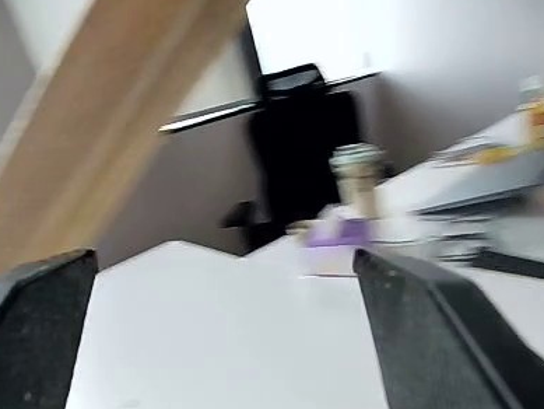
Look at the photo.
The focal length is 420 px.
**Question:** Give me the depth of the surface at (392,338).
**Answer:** It's 8.5 centimetres away.

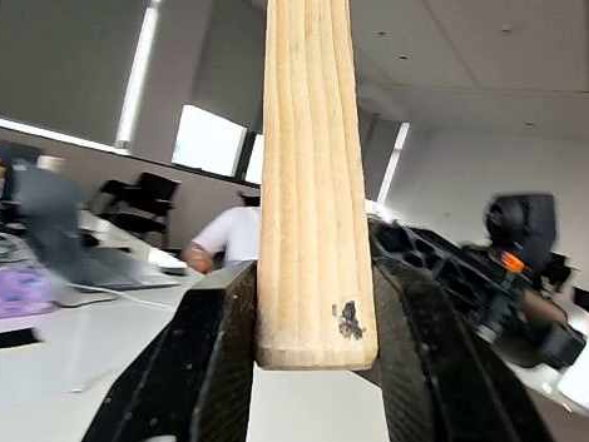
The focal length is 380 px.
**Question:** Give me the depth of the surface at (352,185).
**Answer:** It's 10.4 centimetres away.

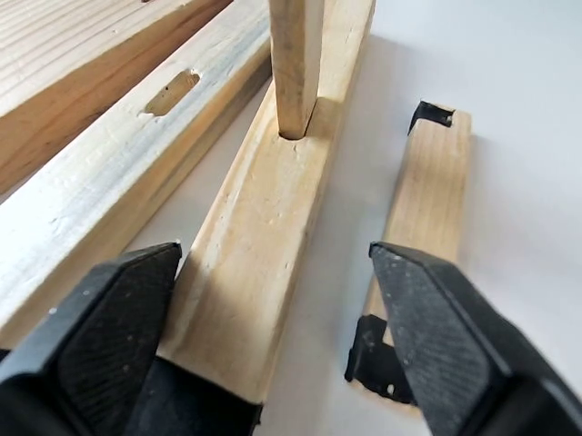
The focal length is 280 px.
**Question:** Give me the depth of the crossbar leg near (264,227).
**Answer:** It's 9.5 centimetres away.

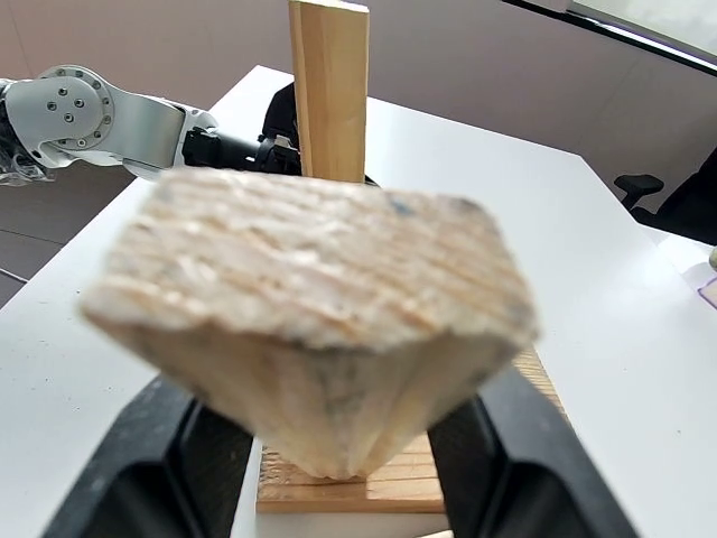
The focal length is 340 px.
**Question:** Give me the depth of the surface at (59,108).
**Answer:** It's 23.8 centimetres away.

